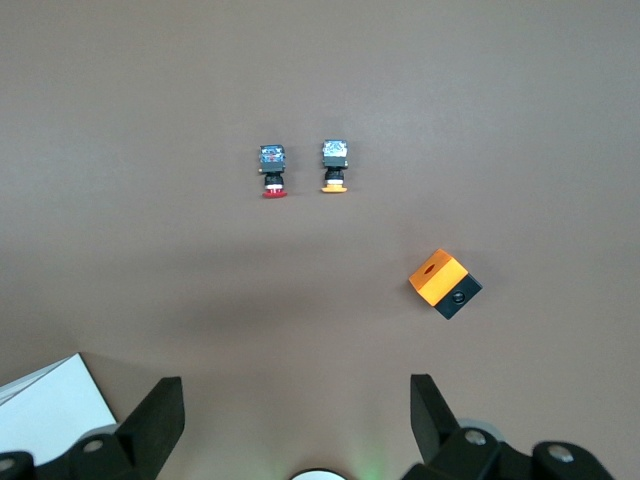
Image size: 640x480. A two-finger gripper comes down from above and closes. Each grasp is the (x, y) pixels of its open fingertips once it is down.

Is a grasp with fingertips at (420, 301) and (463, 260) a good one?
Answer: Yes

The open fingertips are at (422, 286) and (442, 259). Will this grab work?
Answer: No

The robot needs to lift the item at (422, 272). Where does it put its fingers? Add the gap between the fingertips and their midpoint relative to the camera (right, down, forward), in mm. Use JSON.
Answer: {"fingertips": [[432, 309], [457, 257]], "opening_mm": 90, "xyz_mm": [186, 64, 588]}

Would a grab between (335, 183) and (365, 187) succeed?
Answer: No

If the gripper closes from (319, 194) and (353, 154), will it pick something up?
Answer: No

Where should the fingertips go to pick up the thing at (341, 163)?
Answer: [[318, 166], [353, 166]]

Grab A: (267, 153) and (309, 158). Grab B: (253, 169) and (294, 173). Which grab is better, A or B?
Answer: B

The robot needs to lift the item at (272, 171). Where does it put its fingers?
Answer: [[257, 172], [291, 170]]

